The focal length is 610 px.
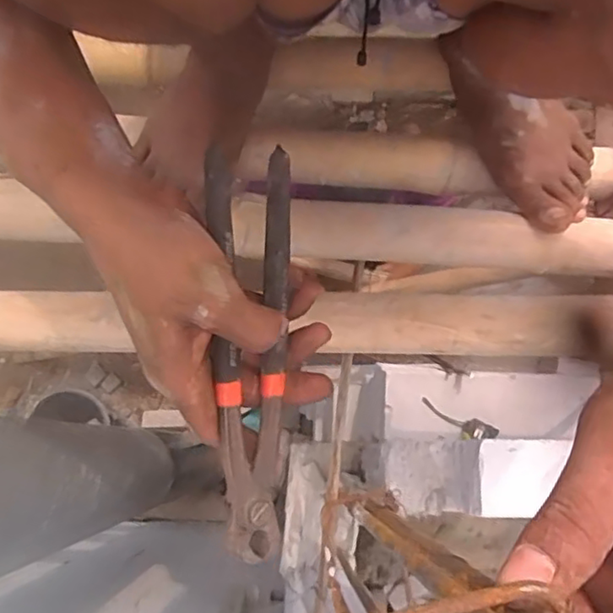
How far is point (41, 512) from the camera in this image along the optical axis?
678 mm

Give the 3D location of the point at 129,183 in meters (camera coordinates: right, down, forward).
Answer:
(-0.087, -0.061, 0.303)

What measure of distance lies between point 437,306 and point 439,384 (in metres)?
1.082

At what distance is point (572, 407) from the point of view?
5.237ft

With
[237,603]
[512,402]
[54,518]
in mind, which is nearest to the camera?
[54,518]

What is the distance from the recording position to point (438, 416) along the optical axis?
158.5cm

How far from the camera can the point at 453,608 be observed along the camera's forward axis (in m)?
0.167

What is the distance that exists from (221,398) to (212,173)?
0.377 feet

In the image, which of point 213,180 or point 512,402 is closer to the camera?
point 213,180

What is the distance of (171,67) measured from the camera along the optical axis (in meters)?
0.619

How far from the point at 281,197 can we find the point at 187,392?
0.387 ft

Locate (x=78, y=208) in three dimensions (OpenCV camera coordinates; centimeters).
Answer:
(-10.6, -4.5, 28.6)

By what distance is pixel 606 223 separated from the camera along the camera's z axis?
578 millimetres

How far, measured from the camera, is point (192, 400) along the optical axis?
305 mm

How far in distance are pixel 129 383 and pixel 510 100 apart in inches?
94.93

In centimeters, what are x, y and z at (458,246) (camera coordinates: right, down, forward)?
(14.1, -5.5, 56.9)

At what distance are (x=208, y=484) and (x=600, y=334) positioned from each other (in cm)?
200.1

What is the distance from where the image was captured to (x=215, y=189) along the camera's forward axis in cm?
31.0

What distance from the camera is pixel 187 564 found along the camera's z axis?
2.082 metres

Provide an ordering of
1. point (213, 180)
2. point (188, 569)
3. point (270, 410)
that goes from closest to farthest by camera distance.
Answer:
point (213, 180)
point (270, 410)
point (188, 569)

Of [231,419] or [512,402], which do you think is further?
[512,402]

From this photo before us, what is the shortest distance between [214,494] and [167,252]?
2.213m

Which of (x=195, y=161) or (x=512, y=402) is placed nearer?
(x=195, y=161)
